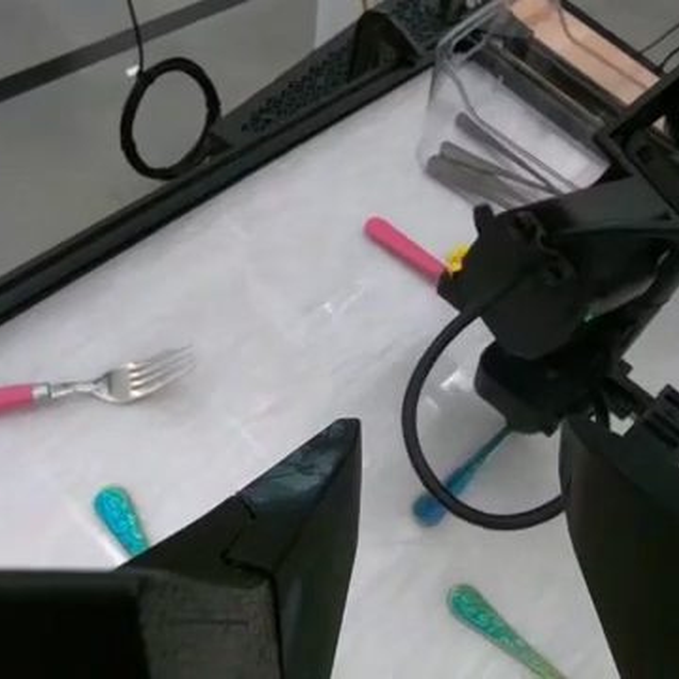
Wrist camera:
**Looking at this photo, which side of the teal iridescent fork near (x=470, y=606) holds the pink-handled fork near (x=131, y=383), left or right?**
Left.

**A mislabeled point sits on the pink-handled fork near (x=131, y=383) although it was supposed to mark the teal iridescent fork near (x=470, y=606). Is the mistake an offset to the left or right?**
Left.

